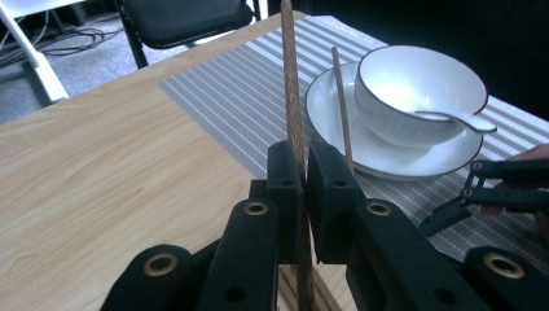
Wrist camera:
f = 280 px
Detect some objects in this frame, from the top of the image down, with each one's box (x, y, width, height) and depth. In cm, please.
black chair: [114, 0, 146, 69], 83.7 cm
gray striped placemat: [161, 17, 388, 258], 35.5 cm
white bowl: [355, 45, 133, 103], 30.2 cm
white plate: [306, 62, 177, 118], 28.4 cm

